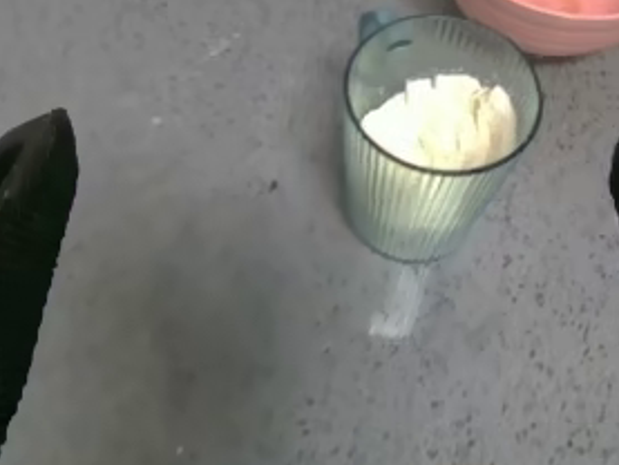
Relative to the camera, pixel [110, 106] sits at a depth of 429 mm.
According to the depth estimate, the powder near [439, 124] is 349 mm from the camera.
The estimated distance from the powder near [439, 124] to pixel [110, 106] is 202 mm.
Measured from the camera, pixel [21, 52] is 446 mm away.
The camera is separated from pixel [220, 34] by 453 mm.
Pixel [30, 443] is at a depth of 346 mm.
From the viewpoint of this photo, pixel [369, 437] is 350 mm away.
